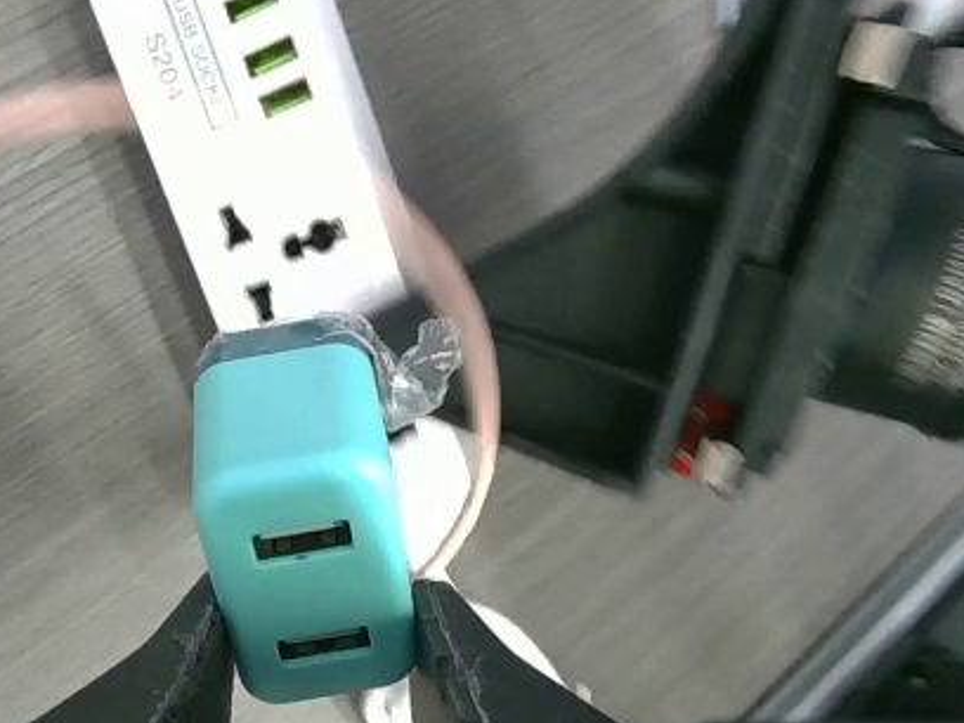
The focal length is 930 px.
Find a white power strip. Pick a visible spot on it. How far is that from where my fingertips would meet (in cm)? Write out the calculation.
Where the fingertips would meet: pixel (331, 599), depth ≈ 14.9 cm
White power strip: pixel (216, 12), depth ≈ 21.1 cm
Ahead = object depth - fingertip depth = 21.1 - 14.9 = 6.2 cm
Right of the fingertips ≈ -2.8 cm
Down from the fingertips ≈ -12.7 cm
Total distance = √(ahead² + right² + down²) = √(6.2² + (-2.8)² + (-12.7)²) = 14.4 cm
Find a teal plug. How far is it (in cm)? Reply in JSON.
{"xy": [294, 485], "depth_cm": 11.6}
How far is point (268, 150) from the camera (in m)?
0.217
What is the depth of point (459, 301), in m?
0.207
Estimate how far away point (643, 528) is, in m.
0.324
